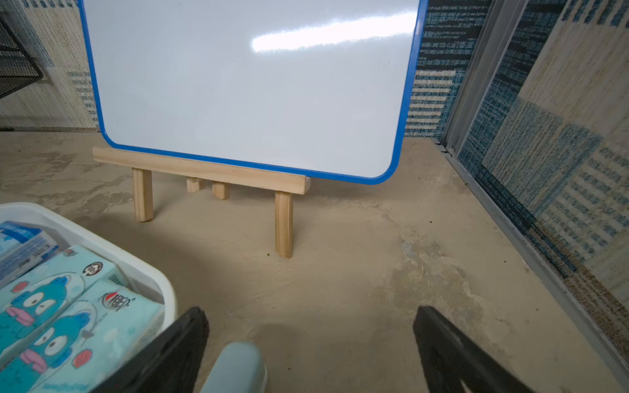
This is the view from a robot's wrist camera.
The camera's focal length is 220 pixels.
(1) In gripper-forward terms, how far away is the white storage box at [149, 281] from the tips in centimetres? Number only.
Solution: 4.8
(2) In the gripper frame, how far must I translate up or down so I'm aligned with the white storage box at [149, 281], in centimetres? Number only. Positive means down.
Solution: 3.1
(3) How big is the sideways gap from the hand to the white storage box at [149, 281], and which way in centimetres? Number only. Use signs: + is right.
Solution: -11.3
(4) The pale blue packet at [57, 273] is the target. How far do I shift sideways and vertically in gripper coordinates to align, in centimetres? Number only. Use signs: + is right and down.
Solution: -18.6, 3.2
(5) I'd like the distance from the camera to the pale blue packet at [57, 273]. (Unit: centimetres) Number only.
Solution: 16.1
